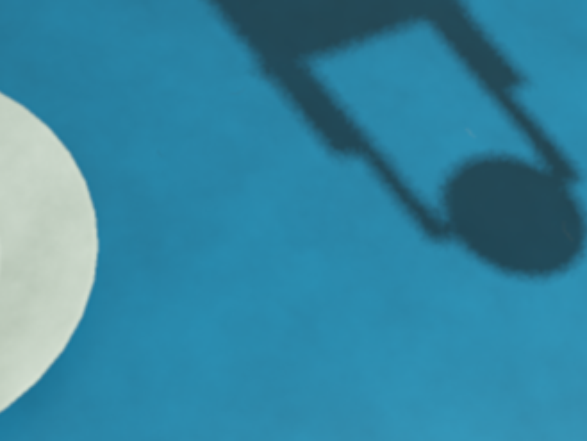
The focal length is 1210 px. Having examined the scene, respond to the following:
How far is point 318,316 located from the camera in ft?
2.308

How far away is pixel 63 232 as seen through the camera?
68.8cm

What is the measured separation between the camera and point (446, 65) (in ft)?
2.712

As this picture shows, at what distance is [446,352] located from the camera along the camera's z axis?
0.703m
